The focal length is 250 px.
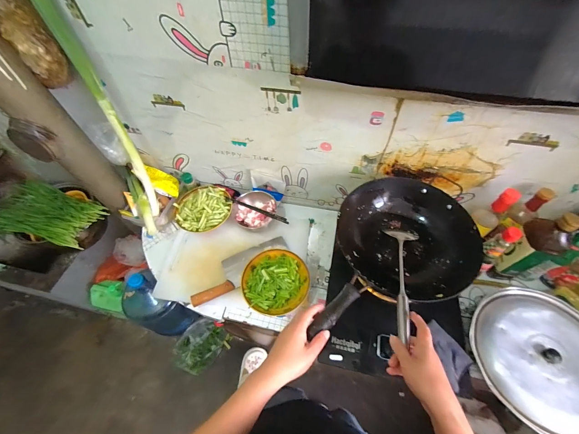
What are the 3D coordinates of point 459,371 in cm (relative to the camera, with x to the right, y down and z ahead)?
(37.0, 33.8, 55.4)

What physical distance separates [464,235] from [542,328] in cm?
26.5

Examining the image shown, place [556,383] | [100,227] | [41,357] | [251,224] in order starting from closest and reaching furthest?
[556,383] < [251,224] < [100,227] < [41,357]

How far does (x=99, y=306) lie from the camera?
48.35 inches

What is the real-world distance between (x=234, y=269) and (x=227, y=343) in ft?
2.435

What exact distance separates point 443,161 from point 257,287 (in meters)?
0.592

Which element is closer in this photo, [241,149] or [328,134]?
[328,134]

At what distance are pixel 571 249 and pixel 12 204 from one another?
6.646 feet

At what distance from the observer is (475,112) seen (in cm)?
54.6

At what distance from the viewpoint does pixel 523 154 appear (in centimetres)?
60.3

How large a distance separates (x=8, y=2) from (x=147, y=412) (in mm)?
1445

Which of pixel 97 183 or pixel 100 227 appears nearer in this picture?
pixel 97 183

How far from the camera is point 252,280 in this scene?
0.708 metres

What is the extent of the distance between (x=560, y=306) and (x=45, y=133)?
1349mm

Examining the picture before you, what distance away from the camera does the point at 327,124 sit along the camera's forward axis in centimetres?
64.7

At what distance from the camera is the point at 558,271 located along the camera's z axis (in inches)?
27.54

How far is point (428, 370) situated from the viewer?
35.6 centimetres

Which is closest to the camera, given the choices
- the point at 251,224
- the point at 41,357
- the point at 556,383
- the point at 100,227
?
the point at 556,383

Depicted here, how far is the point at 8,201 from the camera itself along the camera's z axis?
1158mm

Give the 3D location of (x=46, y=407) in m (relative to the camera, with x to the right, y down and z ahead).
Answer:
(-1.149, 0.902, 1.201)

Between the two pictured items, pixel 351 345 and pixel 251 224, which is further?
pixel 251 224

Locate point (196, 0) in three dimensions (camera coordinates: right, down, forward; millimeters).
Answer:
(-181, -422, 496)

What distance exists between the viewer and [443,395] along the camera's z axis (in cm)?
33.5
